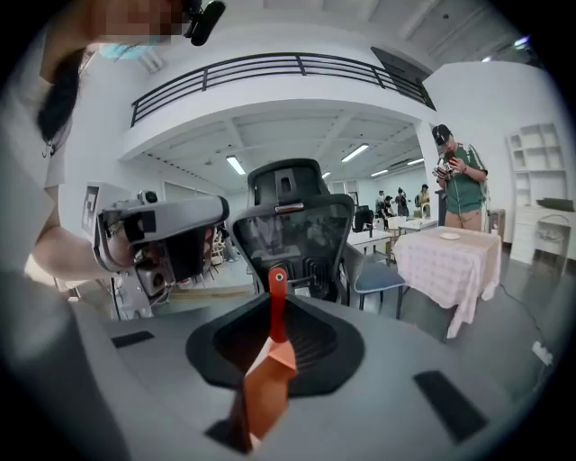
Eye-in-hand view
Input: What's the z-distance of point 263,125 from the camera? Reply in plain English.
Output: Maybe 1.99 m.
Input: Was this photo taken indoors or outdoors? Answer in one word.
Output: Indoors
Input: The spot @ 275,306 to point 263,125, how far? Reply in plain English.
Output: It's about 2.67 m.
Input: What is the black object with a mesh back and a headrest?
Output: An office chair
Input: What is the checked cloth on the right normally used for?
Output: It is used to cover and protect a table.
